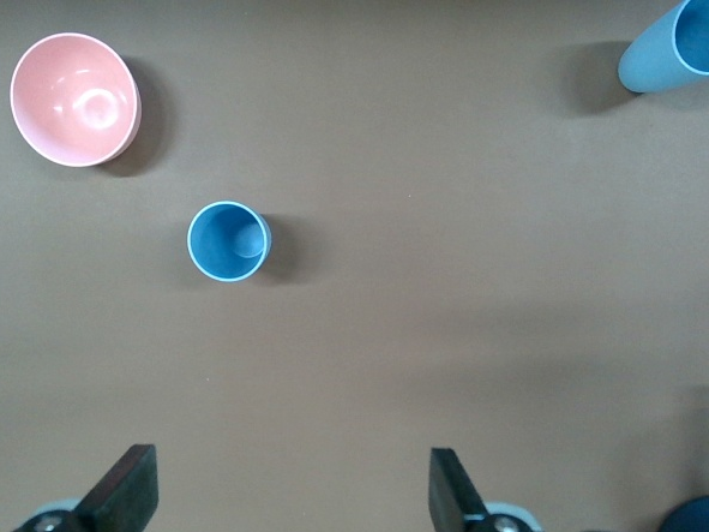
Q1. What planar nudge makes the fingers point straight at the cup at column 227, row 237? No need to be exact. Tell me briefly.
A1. Move 0.10 metres left and 0.08 metres up to align with the cup at column 227, row 237.

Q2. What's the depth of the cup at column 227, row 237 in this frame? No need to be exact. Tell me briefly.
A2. Looks like 0.55 metres.

